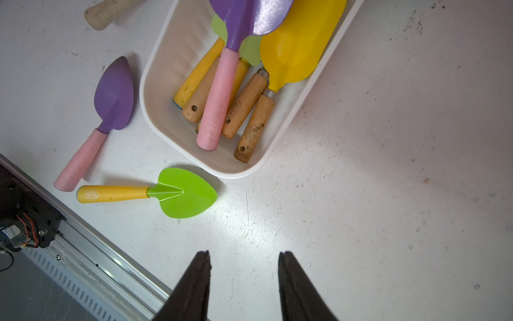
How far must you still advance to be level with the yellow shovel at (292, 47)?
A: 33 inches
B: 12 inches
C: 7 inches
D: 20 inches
C
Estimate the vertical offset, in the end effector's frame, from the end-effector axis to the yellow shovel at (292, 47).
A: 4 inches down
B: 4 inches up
B
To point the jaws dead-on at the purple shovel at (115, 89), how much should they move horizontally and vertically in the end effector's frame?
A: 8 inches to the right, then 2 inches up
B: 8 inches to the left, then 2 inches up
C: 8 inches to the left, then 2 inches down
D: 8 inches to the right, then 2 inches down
B
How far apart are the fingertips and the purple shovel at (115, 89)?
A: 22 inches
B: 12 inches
B
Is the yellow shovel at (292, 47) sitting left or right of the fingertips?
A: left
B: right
B
